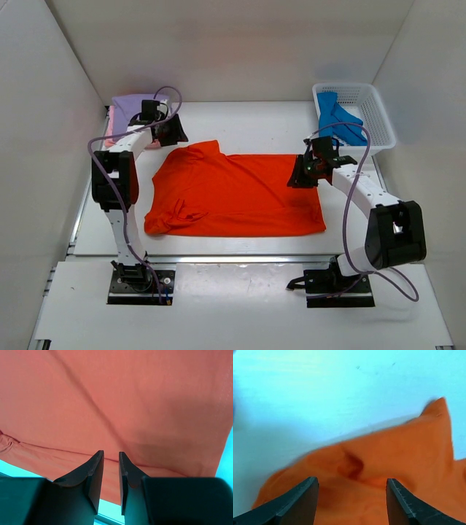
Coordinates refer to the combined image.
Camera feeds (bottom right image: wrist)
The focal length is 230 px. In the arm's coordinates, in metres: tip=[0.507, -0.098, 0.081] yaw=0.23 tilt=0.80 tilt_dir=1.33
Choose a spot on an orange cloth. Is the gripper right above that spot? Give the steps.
Orange cloth: at (369, 513)
Where the gripper would land: (326, 465)
Gap right in the image ≈ 0.047 m
Gap up in the image ≈ -0.057 m
Image right, in the arm's axes = (cos(yaw), sin(yaw)) = (cos(0.23), sin(0.23)) = (0.974, 0.228)
Image up, in the arm's axes = (-sin(yaw), cos(yaw)) = (-0.228, 0.974)
Move = gap right * image right + gap up * image up = 0.047 * (0.974, 0.228) + (-0.057) * (-0.228, 0.974) = (0.059, -0.045) m
Goal = tip + move = (0.507, -0.098) + (0.059, -0.045) = (0.566, -0.143) m
Length of the move = sqrt(0.059^2 + (-0.045)^2) = 0.074 m
Lined up (within 0.02 m)? 0.074 >= 0.02, so no
